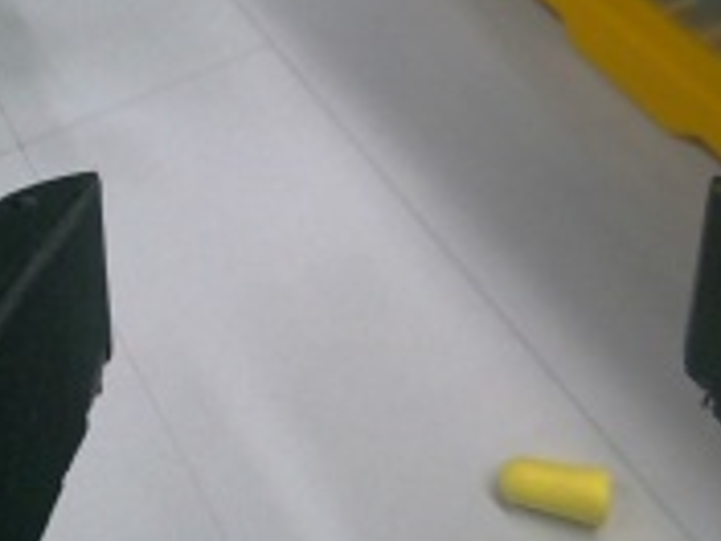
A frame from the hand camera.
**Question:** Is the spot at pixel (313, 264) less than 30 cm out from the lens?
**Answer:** Yes.

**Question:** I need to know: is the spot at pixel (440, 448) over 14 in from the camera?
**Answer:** No.

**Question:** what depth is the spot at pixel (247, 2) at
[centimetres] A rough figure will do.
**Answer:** 32 cm.

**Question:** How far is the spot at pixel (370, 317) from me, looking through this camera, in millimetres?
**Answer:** 245 mm.

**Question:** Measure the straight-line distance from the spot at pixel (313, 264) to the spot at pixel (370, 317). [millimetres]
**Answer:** 24 mm.

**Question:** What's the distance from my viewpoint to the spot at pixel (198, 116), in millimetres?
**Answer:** 286 mm.

